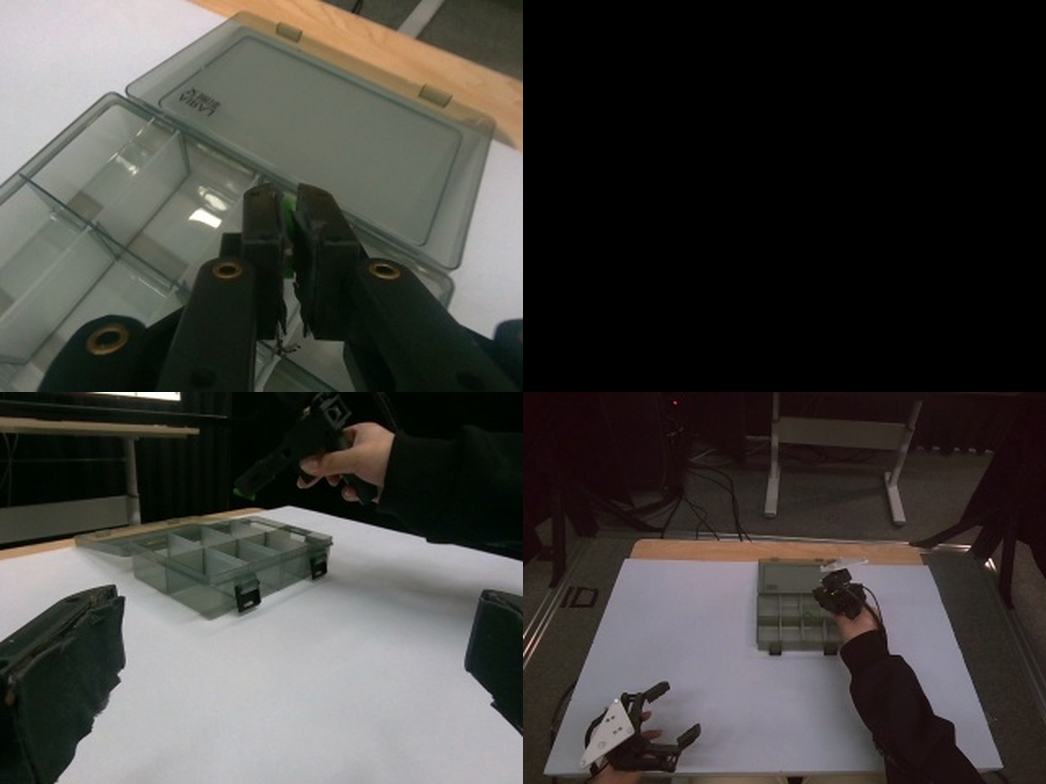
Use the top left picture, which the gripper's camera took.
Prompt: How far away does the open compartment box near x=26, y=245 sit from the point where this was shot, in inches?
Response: 7.4 in.

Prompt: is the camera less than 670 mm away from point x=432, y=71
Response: Yes.

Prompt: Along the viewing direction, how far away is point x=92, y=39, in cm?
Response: 26.8 cm.

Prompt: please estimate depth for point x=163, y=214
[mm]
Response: 202 mm.

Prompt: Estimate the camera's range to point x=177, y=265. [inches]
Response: 7.4 in.

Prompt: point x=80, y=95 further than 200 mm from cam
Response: Yes.

